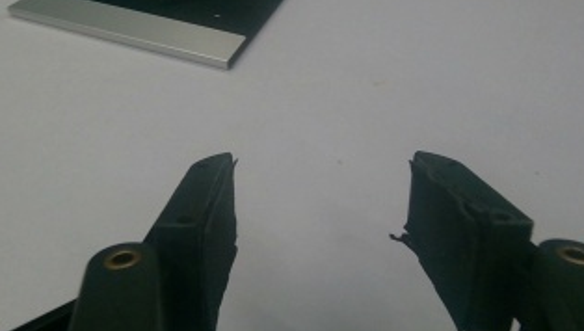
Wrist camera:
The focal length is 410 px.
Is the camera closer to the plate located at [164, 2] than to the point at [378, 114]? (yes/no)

no

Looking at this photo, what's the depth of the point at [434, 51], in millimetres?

267 millimetres

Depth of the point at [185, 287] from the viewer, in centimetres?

7.1 centimetres

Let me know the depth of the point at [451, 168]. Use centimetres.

8.8 centimetres

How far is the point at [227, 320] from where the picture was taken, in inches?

5.6 inches

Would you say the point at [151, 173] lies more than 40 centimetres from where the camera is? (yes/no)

no

